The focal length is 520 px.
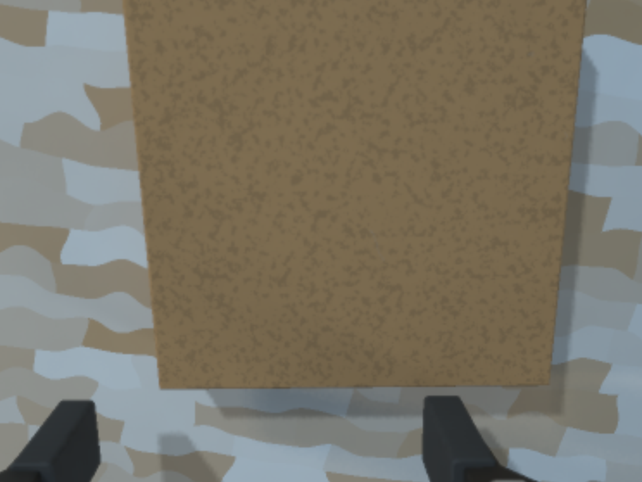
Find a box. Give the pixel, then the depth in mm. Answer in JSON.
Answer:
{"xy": [356, 177], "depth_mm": 116}

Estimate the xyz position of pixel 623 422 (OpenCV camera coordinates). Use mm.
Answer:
(86, 51, 161)

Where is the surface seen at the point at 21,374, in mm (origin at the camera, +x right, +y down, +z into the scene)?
(-88, 38, 150)

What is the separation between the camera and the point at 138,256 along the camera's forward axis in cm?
14.1

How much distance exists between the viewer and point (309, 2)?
10.5 cm

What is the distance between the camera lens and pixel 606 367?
0.510ft

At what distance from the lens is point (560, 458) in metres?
0.164

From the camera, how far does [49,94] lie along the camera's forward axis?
0.417ft

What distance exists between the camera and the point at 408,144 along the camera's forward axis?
114mm

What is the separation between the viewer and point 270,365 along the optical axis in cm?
12.9

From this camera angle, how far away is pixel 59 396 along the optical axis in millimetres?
152
